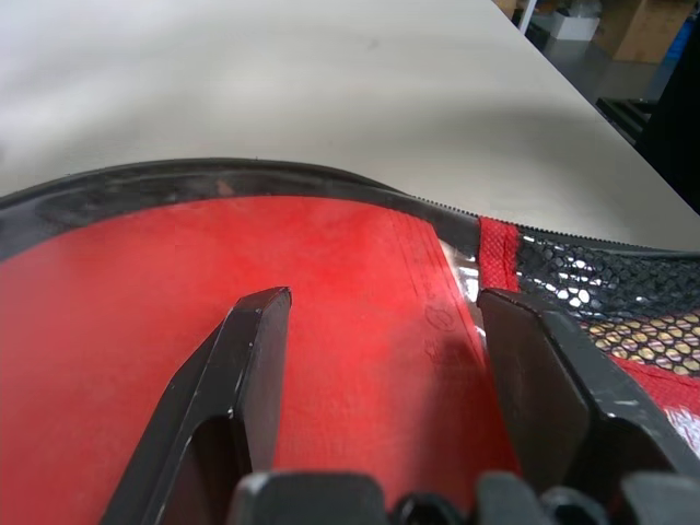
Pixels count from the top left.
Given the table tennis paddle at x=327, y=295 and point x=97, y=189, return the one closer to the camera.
The table tennis paddle at x=327, y=295
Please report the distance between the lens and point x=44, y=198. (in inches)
About 5.3 in
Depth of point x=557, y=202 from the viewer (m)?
About 0.197 m
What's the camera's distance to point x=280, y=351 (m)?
About 0.092 m
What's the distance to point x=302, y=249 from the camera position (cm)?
About 13.3 cm
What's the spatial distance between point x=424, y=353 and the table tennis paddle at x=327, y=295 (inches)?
About 1.2 in
